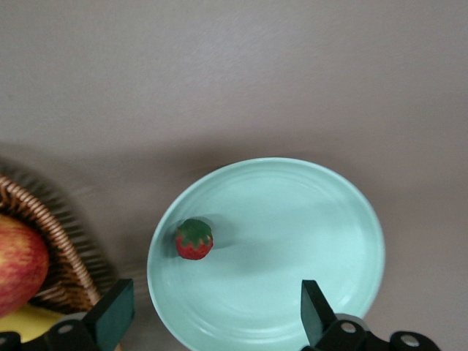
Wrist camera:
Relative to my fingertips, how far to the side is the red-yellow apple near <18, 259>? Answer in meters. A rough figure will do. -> left 0.14 meters
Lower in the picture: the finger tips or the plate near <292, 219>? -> the finger tips
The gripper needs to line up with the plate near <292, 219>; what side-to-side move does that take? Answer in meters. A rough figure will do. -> right 0.06 meters
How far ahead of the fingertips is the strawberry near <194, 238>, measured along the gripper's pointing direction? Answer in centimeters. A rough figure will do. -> 6 centimeters
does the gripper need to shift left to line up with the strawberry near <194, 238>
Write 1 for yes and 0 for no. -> 1
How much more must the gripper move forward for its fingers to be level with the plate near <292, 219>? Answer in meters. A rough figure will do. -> 0.09 meters
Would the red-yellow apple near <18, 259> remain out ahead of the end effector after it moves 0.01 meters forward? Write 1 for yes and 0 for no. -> 1
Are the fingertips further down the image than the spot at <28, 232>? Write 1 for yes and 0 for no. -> 1
